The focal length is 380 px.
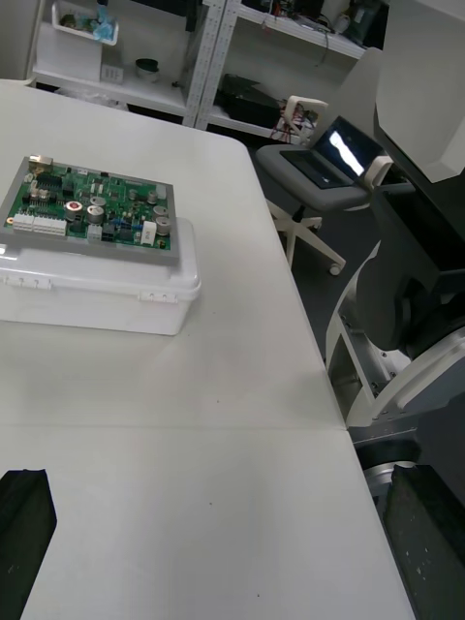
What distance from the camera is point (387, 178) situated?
5.576ft

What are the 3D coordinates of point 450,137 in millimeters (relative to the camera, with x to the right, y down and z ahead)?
(140, -108, 237)

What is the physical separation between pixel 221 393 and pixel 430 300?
283 mm

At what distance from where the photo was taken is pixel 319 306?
70.11 inches

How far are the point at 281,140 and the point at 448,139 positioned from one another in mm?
3042

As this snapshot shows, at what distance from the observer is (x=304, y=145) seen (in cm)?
201.9

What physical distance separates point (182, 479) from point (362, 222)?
2.48 m

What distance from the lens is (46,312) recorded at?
1.549ft

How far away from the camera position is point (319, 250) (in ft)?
6.50

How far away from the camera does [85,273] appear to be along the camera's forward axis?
0.43m

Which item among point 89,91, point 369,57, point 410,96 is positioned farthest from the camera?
point 89,91

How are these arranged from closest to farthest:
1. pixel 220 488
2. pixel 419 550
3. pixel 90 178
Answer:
1. pixel 419 550
2. pixel 220 488
3. pixel 90 178

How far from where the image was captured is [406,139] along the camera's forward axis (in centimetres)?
27.1

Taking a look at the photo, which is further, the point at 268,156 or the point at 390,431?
the point at 268,156

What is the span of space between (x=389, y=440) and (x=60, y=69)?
287.9 cm

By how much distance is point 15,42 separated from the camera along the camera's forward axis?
103.7 centimetres

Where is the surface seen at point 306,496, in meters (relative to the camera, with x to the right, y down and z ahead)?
(0.093, 0.227, 0.455)

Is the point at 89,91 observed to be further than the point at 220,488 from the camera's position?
Yes

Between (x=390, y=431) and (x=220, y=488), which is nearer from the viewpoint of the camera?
(x=220, y=488)

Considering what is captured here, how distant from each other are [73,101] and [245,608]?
1.11m

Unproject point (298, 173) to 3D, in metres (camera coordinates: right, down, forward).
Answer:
(0.316, -0.612, 1.721)

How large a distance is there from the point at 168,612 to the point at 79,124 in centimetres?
95.2

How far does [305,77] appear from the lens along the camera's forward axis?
2.96 meters
